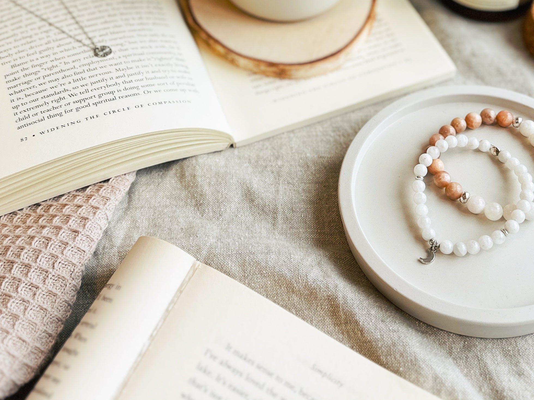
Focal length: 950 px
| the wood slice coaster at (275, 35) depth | 48.8 cm |
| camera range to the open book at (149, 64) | 46.2 cm |
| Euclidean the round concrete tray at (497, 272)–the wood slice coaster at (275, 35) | 16.3 cm |
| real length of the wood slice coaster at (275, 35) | 9.3 cm |
